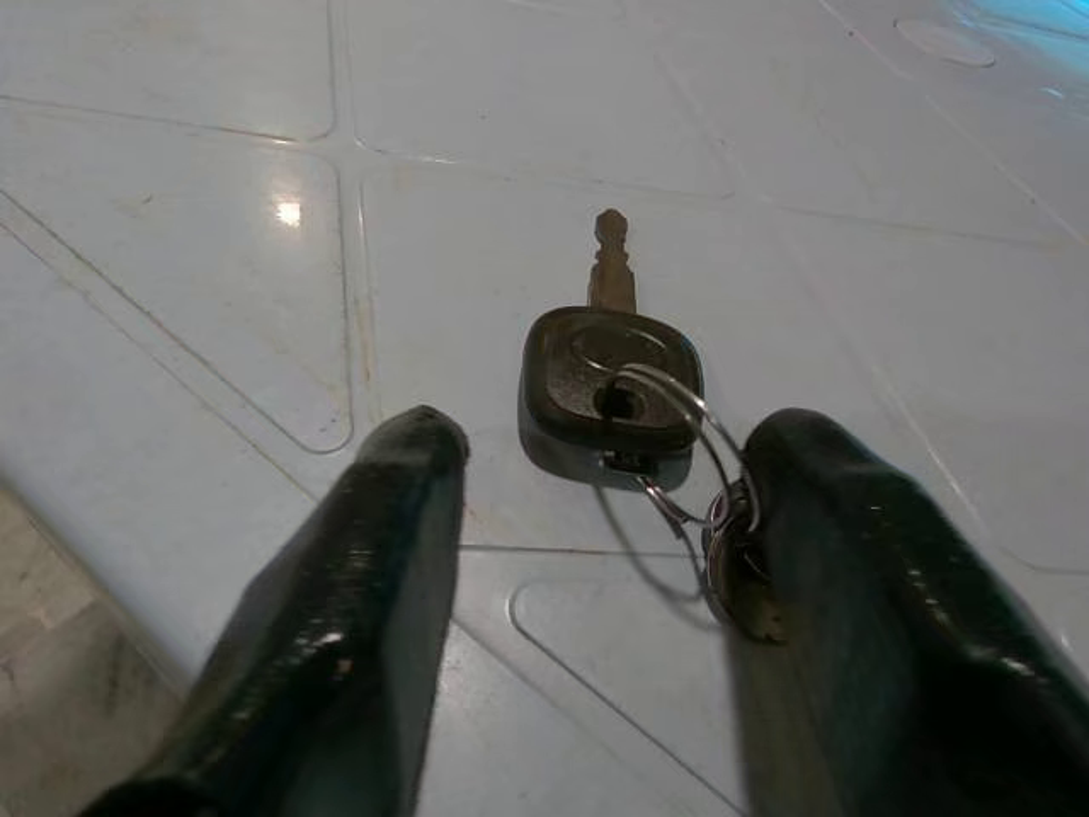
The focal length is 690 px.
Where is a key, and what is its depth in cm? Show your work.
Pixel: (584, 429)
Opposite edges: (528, 333), (698, 363)
Size in pixels = √((698 - 528)² + (363 - 333)²) = 173 px
Physical size ≈ 3.1 cm
Distance from the camera = focal length · physical size / size in pixels = 690 · 3.1 / 173 = 12.4 cm
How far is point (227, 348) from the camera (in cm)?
12.0
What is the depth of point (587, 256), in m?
0.157
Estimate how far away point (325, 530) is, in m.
0.070
